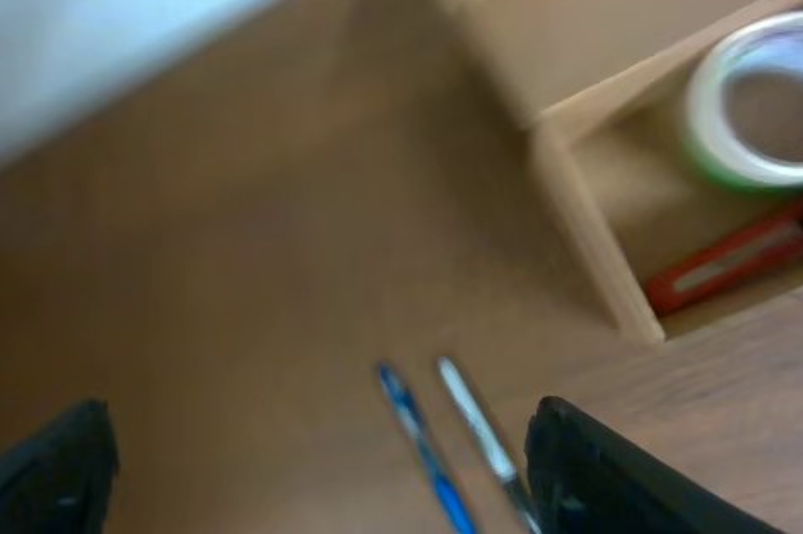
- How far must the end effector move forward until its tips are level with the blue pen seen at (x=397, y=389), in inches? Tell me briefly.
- 9.7 inches along the approach axis.
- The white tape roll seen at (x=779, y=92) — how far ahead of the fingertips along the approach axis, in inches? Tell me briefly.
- It's 11.3 inches.
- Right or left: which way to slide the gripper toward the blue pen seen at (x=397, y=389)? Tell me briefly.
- Hmm, right.
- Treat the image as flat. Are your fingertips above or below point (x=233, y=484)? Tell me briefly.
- The fingertips appear above point (x=233, y=484) in the image.
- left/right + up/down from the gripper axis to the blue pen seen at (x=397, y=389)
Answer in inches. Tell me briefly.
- The gripper should go 2.0 inches right and 8.5 inches down.
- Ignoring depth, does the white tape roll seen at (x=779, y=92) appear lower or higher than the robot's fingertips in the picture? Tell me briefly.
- In the picture, the white tape roll seen at (x=779, y=92) appears higher than the robot's fingertips.
